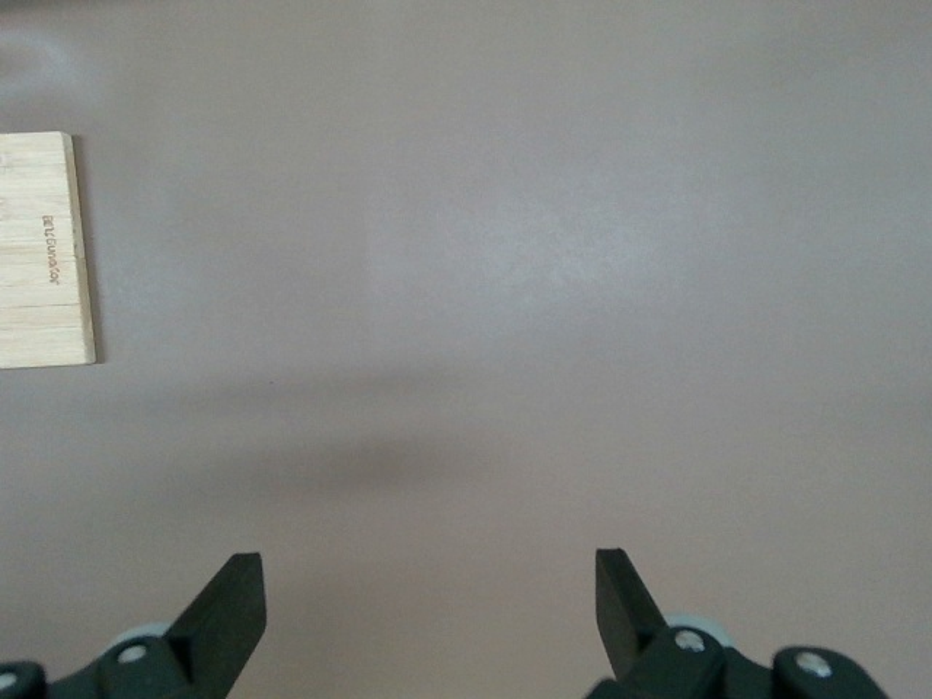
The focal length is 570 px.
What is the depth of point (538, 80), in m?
0.571
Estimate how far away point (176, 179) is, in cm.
57.9
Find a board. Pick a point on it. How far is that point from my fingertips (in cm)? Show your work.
Where the fingertips would meet: at (432, 557), depth ≈ 16.4 cm
Board: at (47, 328), depth ≈ 57.5 cm
Forward = object depth − fingertip depth = 57.5 − 16.4 = 41.1 cm
Right of the fingertips ≈ -42.4 cm
Down from the fingertips ≈ -8.4 cm
Total distance = √(forward² + right² + down²) = √(41.1² + (-42.4)² + (-8.4)²) = 59.6 cm
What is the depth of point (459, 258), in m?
0.587
